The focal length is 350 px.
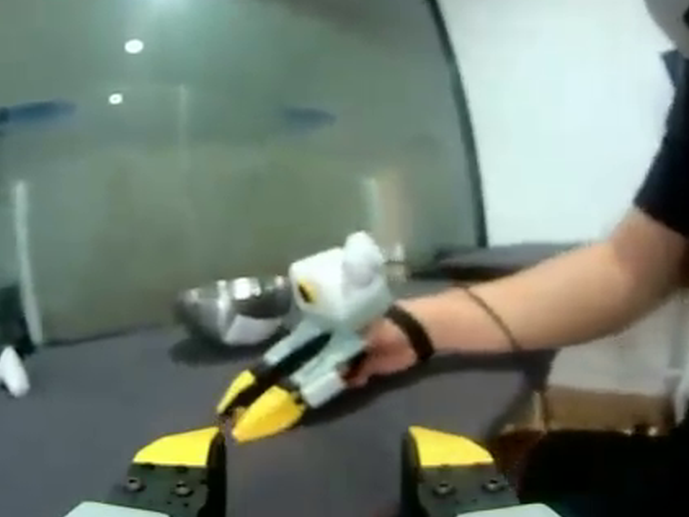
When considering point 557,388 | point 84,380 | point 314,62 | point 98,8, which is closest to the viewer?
point 84,380

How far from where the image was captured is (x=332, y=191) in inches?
42.39

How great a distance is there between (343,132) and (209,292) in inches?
29.94

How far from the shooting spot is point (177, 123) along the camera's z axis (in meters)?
0.747

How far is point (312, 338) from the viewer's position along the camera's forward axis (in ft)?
1.096

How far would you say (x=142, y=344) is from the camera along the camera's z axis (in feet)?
1.767

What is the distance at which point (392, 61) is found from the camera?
128.6cm

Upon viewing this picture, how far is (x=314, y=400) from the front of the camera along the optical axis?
267 mm

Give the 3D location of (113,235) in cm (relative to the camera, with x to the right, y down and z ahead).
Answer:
(-51.9, -5.5, 65.7)

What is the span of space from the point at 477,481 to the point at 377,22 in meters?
1.600

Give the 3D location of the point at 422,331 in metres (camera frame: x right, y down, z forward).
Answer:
(0.078, 0.072, 0.334)

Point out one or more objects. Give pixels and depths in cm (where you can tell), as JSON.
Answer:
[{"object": "stainless steel bowl", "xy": [231, 309], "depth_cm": 43.0}, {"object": "table", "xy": [25, 434]}]

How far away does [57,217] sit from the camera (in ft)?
1.847

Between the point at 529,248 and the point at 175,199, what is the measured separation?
1.283 m

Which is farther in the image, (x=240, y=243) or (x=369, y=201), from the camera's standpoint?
(x=369, y=201)

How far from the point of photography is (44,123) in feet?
1.685

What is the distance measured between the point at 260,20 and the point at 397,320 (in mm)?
1036

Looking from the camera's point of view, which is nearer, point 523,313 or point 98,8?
point 523,313
